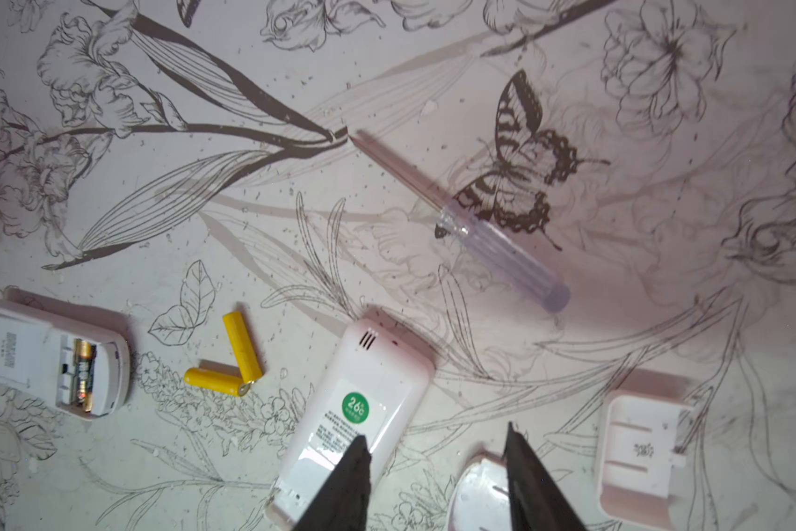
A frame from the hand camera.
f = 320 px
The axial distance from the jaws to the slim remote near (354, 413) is 0.06 metres.
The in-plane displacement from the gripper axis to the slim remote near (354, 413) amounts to 0.04 metres left and 0.05 metres down.
